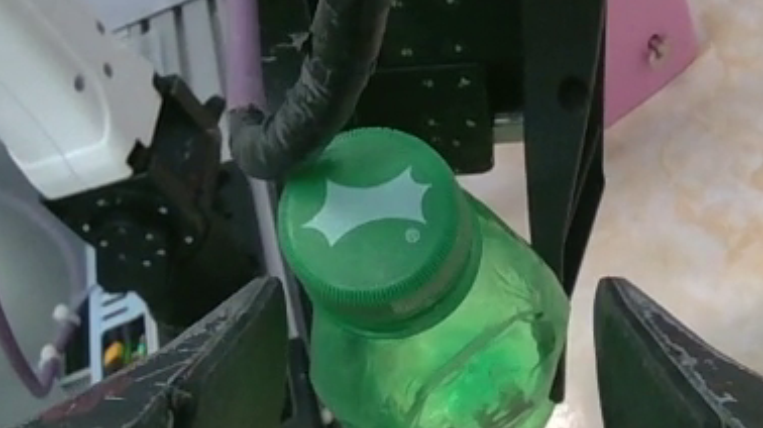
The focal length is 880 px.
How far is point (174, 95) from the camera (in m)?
0.434
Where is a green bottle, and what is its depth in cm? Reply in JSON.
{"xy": [437, 315], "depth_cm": 14.6}
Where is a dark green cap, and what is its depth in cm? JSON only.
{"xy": [378, 229], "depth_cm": 13.3}
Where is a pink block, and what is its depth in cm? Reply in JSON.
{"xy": [650, 29], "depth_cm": 51.5}
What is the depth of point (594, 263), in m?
0.480
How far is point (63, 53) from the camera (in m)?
0.364
